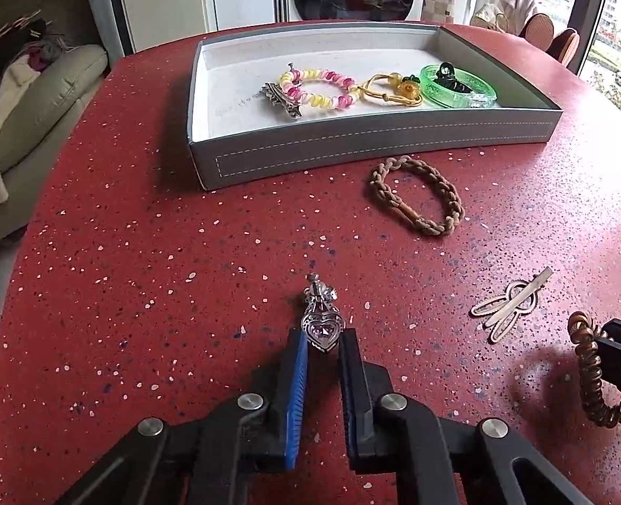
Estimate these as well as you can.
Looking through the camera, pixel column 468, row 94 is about 22.5cm away.
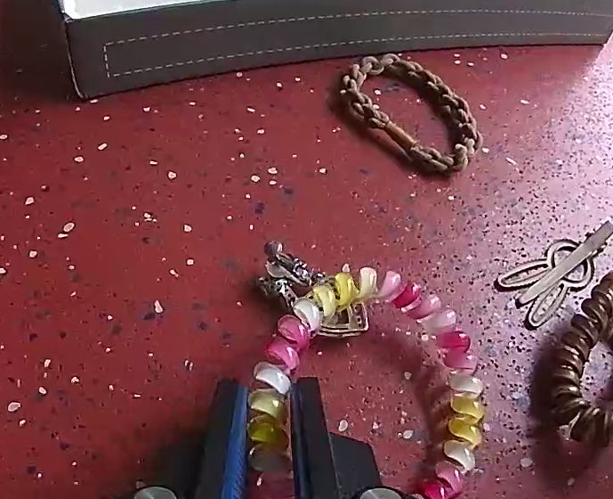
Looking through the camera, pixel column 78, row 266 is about 15.0cm away.
